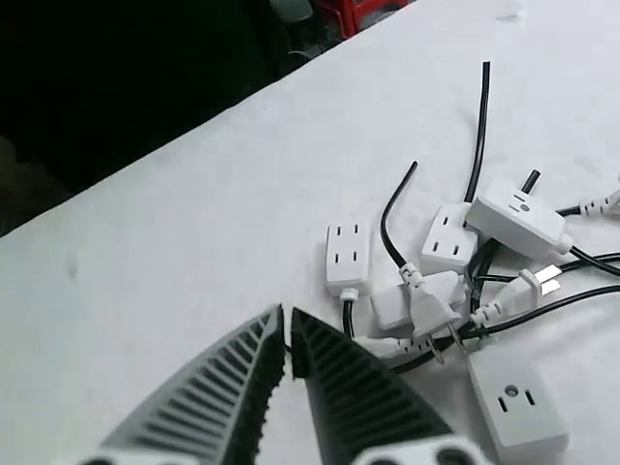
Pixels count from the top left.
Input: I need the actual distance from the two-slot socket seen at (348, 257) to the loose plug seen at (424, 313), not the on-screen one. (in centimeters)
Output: 6.7
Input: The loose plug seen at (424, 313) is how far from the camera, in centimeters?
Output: 22.6
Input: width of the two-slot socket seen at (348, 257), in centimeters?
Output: 2.7
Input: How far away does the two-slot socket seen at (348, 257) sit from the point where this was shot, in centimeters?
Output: 27.6
